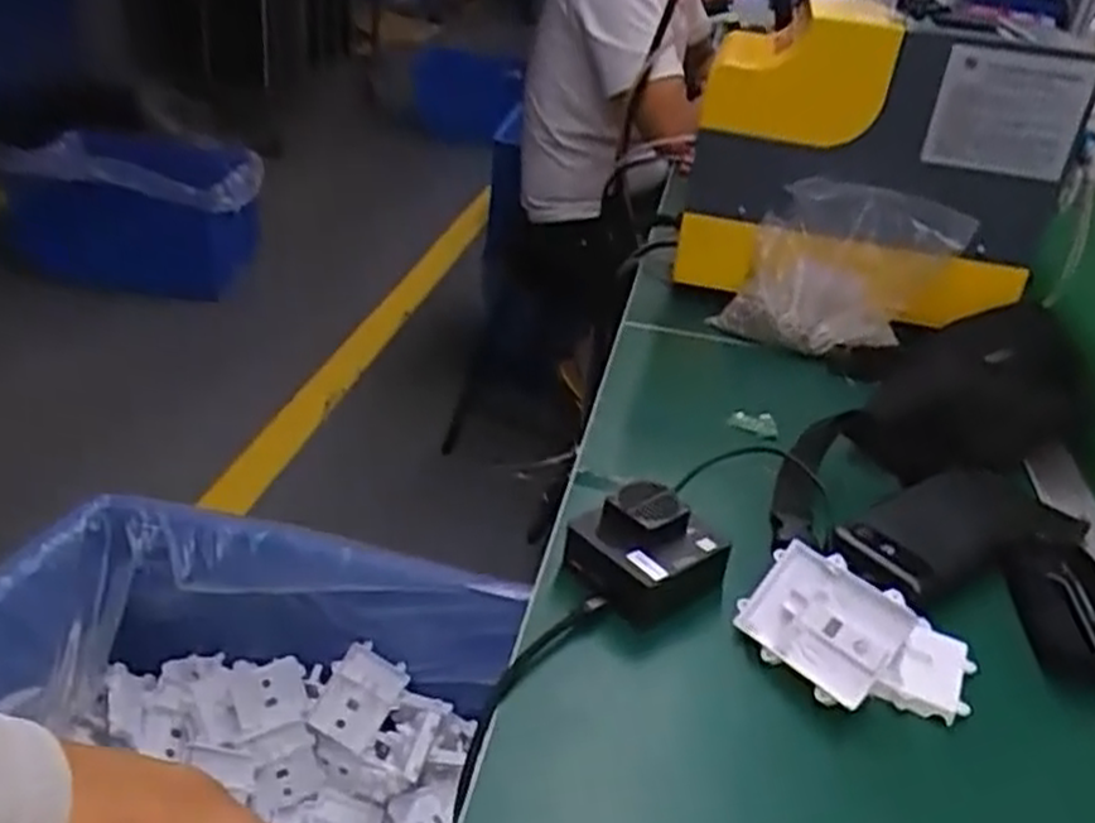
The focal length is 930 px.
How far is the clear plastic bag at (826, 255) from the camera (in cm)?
86.9
